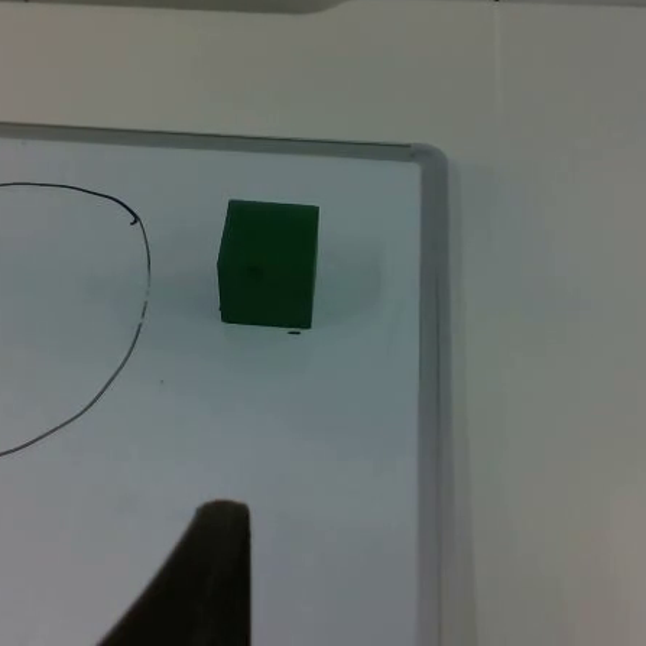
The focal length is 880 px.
Input: Jaw opening for the green cube? (in m)
Output: About 0.051 m
